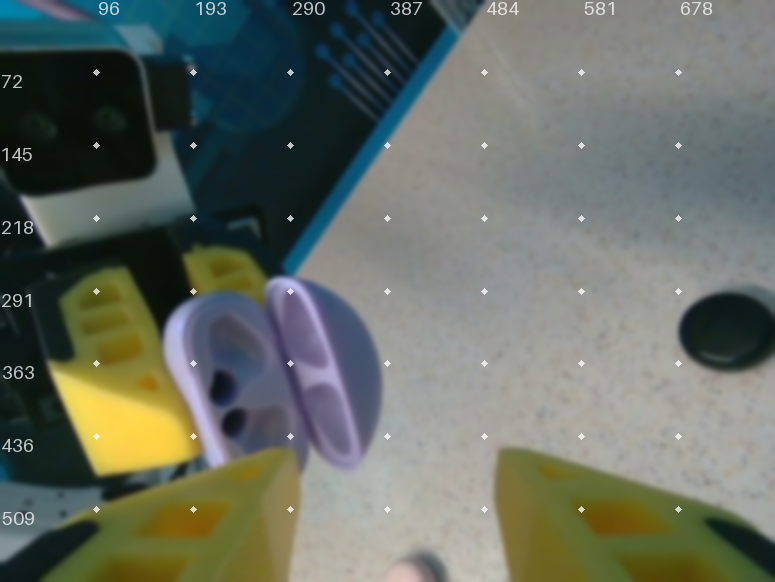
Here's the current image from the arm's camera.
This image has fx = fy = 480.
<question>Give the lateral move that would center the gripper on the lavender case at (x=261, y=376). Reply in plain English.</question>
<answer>In the left-right direction, the lavender case at (x=261, y=376) is displaced from the claw by 3.1cm left.</answer>
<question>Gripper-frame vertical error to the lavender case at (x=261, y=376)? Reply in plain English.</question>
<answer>To bring the jaws onto the lavender case at (x=261, y=376) vertically in the wrist view, the gripper should travel 0.7cm up.</answer>
